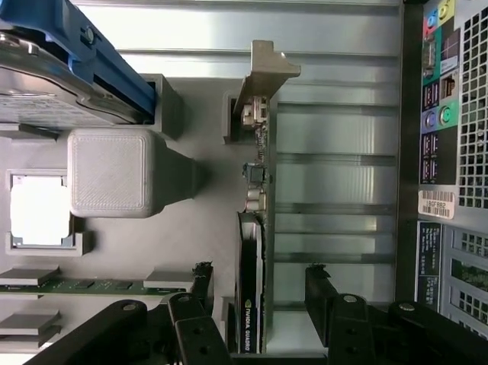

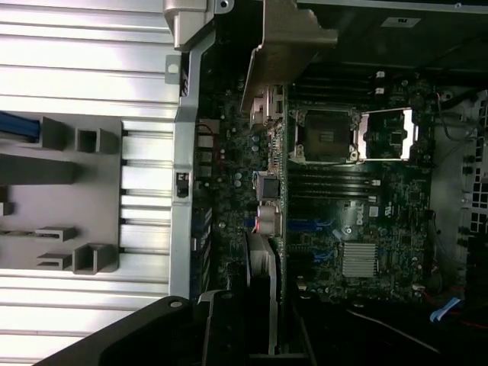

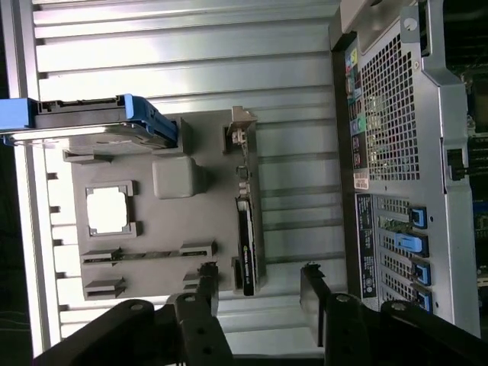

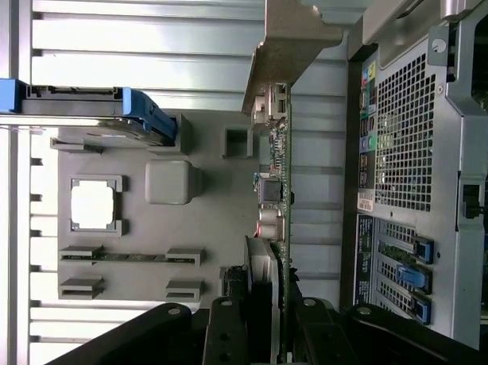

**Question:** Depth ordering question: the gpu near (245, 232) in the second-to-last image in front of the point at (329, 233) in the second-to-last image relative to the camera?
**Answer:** Yes.

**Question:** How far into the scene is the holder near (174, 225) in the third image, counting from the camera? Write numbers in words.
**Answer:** Thirty-five centimetres.

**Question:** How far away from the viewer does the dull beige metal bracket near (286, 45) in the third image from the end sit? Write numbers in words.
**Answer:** Nine centimetres.

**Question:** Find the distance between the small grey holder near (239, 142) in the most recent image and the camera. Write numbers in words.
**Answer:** Thirty-three centimetres.

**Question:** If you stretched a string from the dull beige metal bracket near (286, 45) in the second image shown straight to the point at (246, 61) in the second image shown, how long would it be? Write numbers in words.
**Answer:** Thirty-one centimetres.

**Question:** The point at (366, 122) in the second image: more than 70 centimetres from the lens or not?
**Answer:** No.

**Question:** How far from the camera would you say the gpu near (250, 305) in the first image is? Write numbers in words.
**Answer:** Sixteen centimetres.

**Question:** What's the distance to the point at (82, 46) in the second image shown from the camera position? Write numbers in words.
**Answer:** Forty centimetres.

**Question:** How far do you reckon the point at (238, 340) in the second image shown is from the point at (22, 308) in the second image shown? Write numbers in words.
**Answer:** Forty-seven centimetres.

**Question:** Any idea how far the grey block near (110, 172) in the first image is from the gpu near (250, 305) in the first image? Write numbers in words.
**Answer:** Eleven centimetres.

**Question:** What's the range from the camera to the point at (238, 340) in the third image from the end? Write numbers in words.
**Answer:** Eight centimetres.

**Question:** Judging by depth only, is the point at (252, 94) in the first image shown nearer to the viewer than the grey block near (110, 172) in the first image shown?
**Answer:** No.

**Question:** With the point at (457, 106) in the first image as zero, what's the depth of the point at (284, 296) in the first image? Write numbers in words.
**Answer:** Six centimetres.

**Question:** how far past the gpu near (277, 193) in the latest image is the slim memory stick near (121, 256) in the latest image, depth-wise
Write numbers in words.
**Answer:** Nineteen centimetres.

